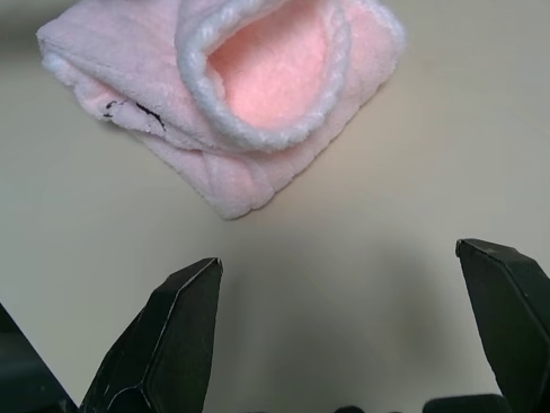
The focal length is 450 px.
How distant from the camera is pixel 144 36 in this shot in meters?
0.208

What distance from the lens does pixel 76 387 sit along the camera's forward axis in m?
0.158

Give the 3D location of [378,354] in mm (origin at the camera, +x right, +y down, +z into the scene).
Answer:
(37, 53, 154)

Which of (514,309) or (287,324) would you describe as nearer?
(514,309)

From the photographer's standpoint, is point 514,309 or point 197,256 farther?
point 197,256

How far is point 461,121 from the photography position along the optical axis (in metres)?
0.207

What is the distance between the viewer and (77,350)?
16.5 cm

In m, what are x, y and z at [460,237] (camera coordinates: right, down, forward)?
(0.074, 0.013, 0.176)

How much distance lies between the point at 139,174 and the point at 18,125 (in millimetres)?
78

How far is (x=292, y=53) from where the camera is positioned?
0.189m

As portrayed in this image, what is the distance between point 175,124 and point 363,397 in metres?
0.132

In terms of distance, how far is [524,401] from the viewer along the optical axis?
8.3cm

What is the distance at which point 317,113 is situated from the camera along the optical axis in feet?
0.593

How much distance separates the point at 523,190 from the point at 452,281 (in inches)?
2.15

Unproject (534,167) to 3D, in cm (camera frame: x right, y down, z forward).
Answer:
(11.3, -1.7, 19.0)

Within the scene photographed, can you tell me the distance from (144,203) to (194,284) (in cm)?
10.3

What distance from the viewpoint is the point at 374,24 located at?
0.197 m

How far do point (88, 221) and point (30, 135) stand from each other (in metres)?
0.067

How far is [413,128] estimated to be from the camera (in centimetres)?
20.7

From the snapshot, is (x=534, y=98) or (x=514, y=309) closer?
(x=514, y=309)

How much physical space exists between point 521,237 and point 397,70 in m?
0.104
